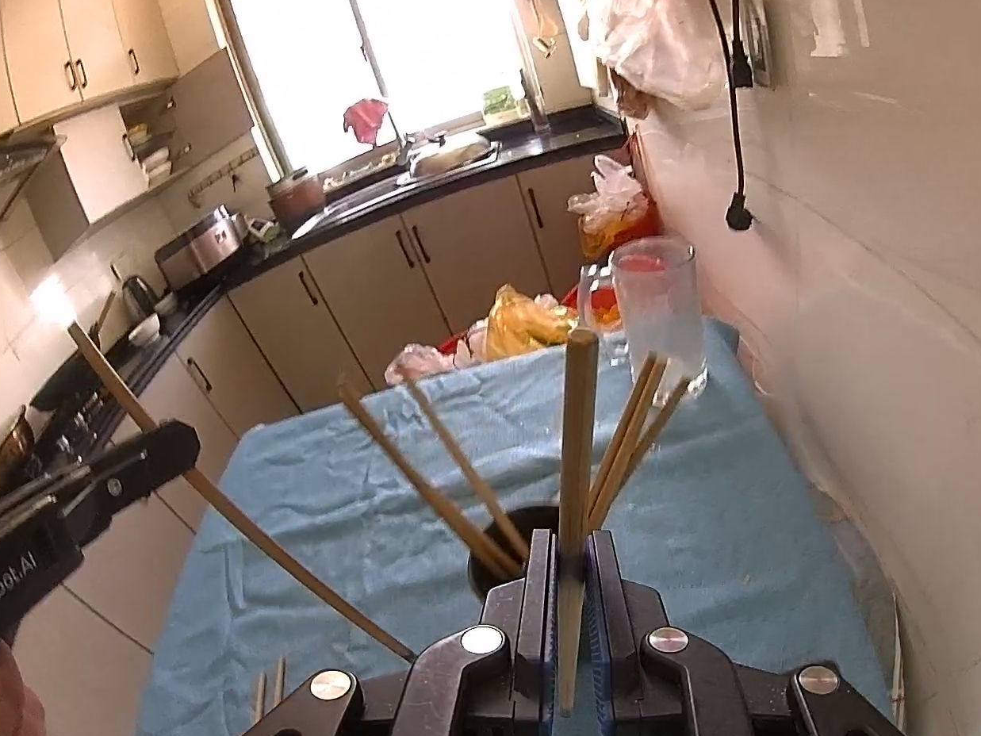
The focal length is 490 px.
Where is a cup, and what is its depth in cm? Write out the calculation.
Position in the image: (675, 329)
Opposite edges: (624, 327), (700, 311)
Size in pixels = sqrt((700 - 624)^2 + (327 - 311)^2) = 78 px
Physical size: about 7.4 cm
Depth = focal length * physical size / size in pixels = 490 * 7.4 / 78 = 46.5 cm
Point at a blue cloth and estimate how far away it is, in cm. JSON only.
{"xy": [714, 522], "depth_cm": 37.7}
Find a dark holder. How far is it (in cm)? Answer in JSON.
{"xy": [477, 572], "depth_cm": 28.5}
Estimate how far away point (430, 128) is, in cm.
164.9
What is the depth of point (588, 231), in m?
1.20
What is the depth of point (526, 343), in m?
0.87
